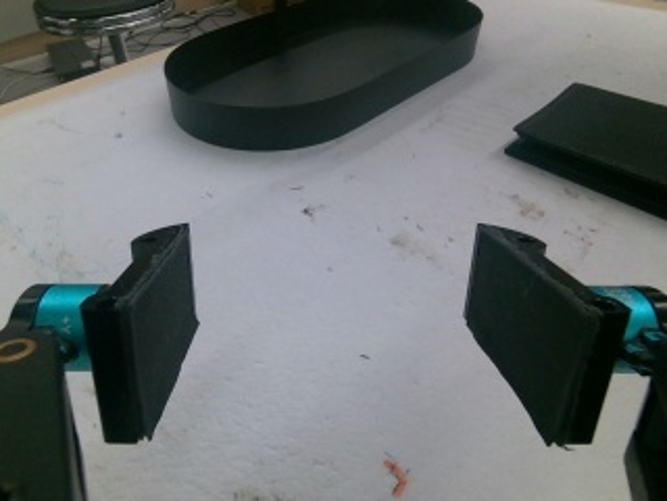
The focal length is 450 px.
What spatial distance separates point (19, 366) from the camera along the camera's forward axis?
6.0 centimetres

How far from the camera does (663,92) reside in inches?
13.97

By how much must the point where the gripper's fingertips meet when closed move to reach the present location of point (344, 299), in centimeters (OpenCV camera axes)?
(0.5, 1.4, 8.6)

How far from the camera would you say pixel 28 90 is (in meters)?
1.702

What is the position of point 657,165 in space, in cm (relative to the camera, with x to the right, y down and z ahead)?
(16.6, -4.3, 24.8)

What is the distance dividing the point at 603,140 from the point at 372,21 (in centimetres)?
27.5

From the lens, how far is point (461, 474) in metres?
0.148

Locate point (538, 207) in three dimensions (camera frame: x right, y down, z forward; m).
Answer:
(0.108, -0.023, 0.250)

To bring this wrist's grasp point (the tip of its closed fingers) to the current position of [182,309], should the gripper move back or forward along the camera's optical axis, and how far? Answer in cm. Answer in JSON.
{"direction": "back", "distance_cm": 1.8}

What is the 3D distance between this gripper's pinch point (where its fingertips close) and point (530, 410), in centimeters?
5.1

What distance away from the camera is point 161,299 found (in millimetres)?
84

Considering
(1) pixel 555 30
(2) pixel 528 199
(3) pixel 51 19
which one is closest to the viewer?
(2) pixel 528 199

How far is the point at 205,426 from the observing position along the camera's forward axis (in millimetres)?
155

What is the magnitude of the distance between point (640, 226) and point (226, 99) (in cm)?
27.3

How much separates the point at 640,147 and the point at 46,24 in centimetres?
110.5

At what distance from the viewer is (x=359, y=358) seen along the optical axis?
7.01 inches

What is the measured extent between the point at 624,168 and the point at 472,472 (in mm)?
183

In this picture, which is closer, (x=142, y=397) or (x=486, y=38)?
(x=142, y=397)

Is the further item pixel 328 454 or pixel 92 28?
pixel 92 28

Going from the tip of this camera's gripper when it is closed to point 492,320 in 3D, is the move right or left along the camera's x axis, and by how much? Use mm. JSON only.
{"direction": "right", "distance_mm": 37}

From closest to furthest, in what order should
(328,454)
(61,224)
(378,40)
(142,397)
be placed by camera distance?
(142,397)
(328,454)
(61,224)
(378,40)

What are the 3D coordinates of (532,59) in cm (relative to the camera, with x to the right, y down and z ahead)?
(16.8, -16.2, 40.0)

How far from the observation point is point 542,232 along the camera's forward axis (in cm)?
23.6

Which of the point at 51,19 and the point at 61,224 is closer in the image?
the point at 61,224

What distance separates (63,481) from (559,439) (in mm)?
77

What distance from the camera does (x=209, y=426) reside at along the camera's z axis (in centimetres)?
15.5

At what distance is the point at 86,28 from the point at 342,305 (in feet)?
3.339
